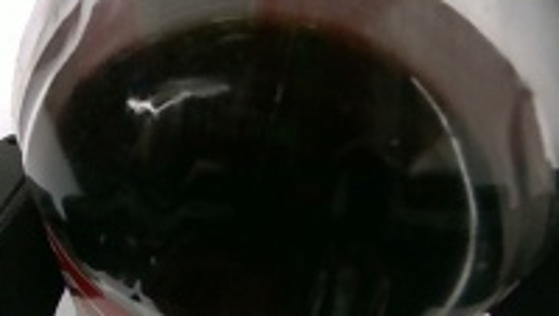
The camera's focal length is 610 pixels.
Quick sanity check: the surface at (x=359, y=241) more than 1.6 in out from the camera?
Yep.
What is the direct line distance between the surface at (x=292, y=121) and the surface at (x=166, y=138)?
0.5 in.
what depth is the surface at (x=99, y=93) at
2.6 in.
